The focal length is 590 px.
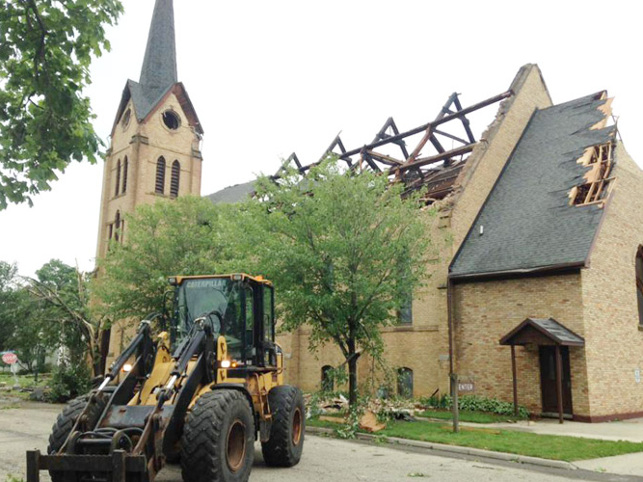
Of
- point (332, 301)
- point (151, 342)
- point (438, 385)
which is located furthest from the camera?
point (438, 385)

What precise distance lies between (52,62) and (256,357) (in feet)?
17.6

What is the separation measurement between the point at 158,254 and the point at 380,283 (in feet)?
42.7

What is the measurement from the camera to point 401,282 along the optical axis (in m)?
16.8

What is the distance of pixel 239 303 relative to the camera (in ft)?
31.1

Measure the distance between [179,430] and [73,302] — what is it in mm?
28922

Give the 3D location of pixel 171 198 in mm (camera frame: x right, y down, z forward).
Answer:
(-10901, -3109, 43113)

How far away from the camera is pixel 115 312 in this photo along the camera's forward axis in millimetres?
26020

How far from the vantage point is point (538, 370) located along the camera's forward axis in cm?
1834

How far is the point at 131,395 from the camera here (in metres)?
8.15

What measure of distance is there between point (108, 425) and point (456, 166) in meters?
22.4

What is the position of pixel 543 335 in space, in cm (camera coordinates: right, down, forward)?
(641, 275, 1711)

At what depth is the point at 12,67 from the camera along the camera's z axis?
25.0ft

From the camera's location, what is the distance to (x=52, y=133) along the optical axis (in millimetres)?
7553

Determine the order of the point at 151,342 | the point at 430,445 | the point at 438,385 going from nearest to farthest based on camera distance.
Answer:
the point at 151,342
the point at 430,445
the point at 438,385

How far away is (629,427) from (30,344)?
27303 mm

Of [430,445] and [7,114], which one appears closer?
[7,114]

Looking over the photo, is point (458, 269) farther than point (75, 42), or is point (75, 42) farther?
point (458, 269)

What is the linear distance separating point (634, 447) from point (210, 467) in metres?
9.69

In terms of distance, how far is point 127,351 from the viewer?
821cm

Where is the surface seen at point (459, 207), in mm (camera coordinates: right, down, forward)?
(5173, -1247, 22228)

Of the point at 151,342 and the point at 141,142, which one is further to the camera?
the point at 141,142

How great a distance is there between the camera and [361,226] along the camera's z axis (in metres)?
16.9
